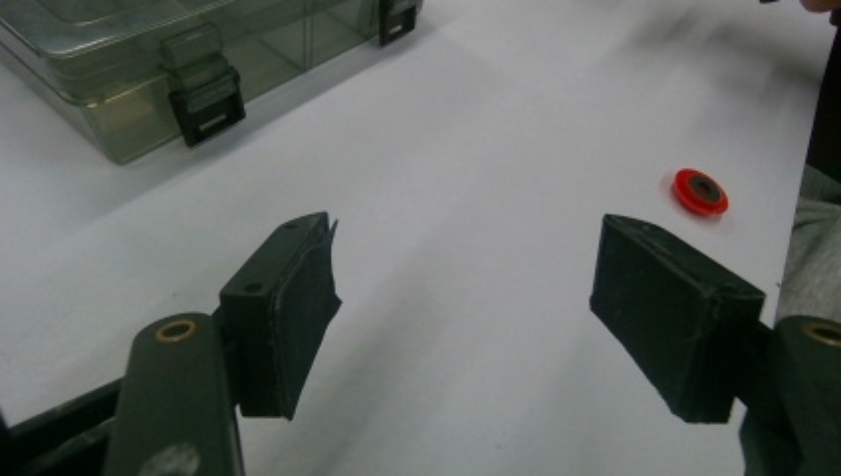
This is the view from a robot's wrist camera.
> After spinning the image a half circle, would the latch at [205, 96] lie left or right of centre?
right
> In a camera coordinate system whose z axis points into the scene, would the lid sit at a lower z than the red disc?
yes
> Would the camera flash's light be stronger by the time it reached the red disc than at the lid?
no
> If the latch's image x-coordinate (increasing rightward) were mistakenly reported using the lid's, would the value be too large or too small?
too small
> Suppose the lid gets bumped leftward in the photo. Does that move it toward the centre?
no
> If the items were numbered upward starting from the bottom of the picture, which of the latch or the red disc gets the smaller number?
the red disc
